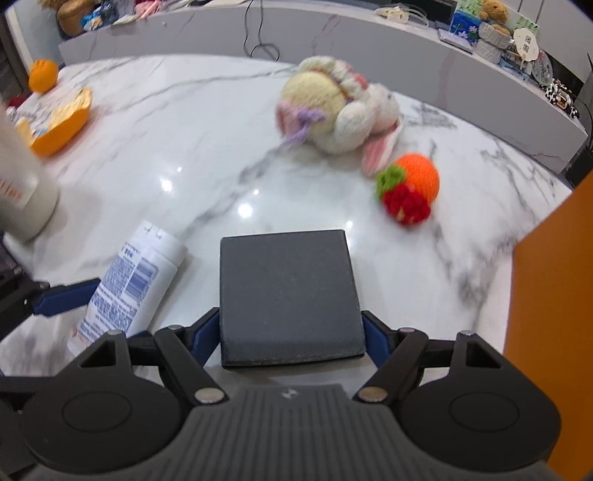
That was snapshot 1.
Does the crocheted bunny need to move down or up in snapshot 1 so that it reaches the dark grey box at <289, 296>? down
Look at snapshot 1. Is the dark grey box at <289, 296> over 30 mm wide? yep
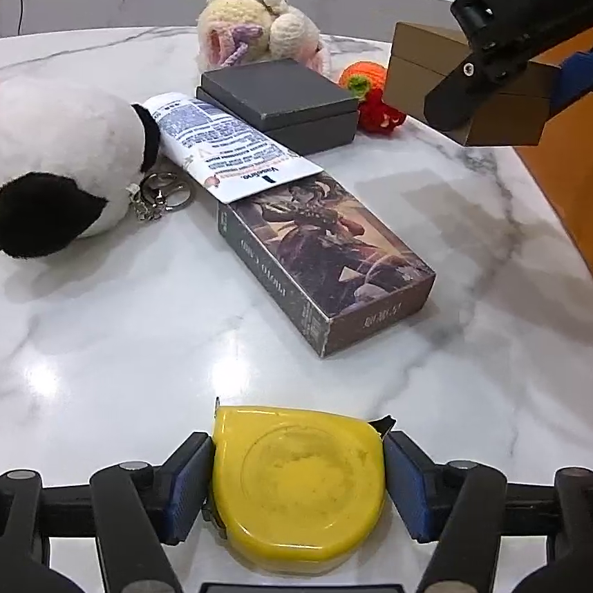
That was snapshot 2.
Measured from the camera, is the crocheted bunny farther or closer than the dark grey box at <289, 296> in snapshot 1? farther
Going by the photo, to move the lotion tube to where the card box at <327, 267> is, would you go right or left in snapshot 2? right
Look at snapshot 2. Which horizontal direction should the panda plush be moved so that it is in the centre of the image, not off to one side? right
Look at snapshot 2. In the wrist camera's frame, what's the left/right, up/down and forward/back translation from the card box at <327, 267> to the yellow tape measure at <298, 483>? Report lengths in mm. left: 11 mm, down: 64 mm, back: 69 mm
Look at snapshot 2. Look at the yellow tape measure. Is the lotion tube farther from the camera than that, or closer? farther
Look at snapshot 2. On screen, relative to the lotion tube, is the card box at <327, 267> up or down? down
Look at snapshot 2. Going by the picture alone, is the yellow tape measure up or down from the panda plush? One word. down
